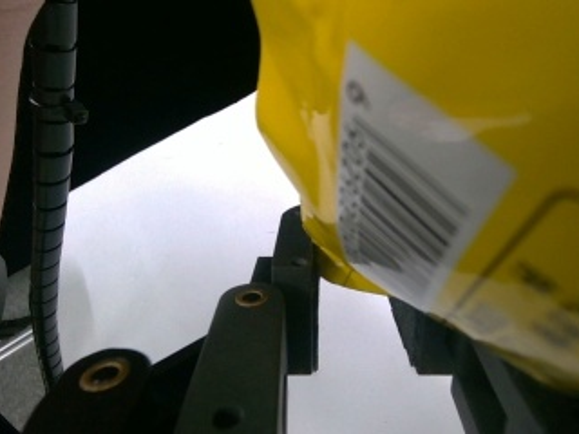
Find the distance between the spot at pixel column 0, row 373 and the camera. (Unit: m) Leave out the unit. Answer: 1.116
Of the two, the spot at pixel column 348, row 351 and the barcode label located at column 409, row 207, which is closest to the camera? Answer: barcode label located at column 409, row 207
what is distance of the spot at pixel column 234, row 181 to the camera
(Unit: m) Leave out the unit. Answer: 0.335
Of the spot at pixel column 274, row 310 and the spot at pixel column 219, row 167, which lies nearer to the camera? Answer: spot at pixel column 274, row 310
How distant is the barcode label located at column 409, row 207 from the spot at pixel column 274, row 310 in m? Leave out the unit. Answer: 0.033
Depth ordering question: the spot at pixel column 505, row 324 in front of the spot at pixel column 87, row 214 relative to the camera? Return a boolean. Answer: true
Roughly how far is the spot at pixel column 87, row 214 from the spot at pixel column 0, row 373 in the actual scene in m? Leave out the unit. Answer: 1.050
